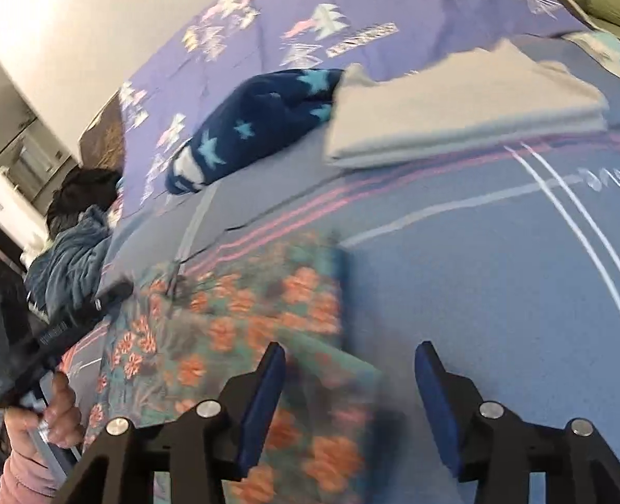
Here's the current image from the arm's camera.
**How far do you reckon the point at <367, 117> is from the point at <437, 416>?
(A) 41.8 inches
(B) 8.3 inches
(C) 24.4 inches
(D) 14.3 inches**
B

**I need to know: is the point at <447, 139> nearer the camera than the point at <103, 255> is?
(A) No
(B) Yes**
B

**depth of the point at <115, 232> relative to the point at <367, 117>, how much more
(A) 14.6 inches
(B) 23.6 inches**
B

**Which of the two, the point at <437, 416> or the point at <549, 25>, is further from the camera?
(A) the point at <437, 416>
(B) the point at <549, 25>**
B

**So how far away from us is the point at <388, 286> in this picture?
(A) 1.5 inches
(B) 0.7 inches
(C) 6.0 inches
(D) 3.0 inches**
C

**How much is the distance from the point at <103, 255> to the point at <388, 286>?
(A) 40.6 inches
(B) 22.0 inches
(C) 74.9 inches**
A

